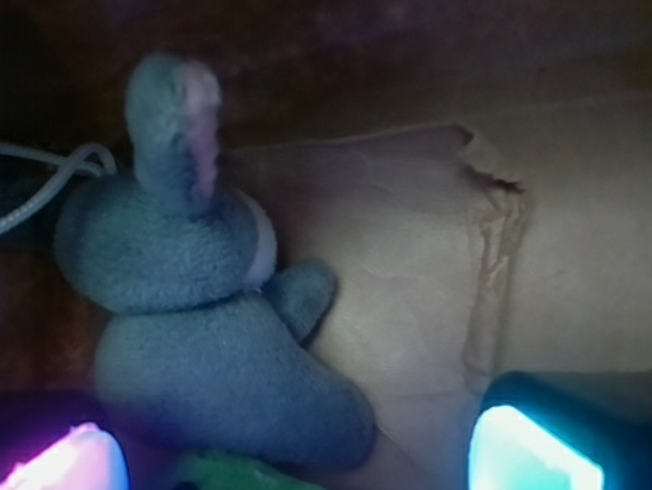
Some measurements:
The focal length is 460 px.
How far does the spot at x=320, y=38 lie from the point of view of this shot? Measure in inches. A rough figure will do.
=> roughly 4 inches
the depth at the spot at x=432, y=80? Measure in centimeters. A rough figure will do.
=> roughly 10 centimeters
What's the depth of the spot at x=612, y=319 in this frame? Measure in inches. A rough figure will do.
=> roughly 3 inches
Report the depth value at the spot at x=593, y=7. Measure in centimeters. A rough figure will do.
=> roughly 9 centimeters
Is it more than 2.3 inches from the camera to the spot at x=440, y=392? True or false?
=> true
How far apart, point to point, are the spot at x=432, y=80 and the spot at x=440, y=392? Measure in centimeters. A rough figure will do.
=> roughly 6 centimeters
